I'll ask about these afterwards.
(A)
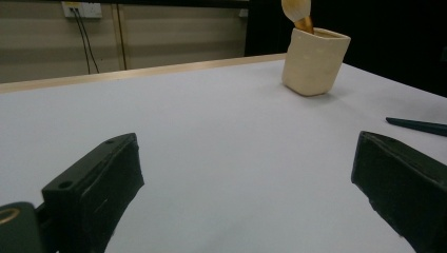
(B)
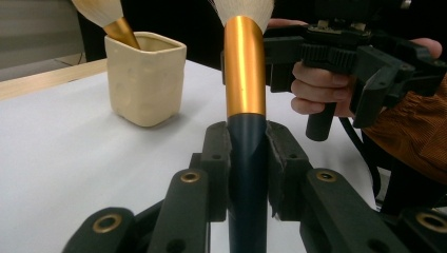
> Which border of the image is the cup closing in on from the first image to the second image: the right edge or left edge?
left edge
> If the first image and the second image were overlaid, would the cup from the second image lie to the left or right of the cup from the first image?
left
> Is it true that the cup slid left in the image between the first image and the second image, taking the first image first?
yes
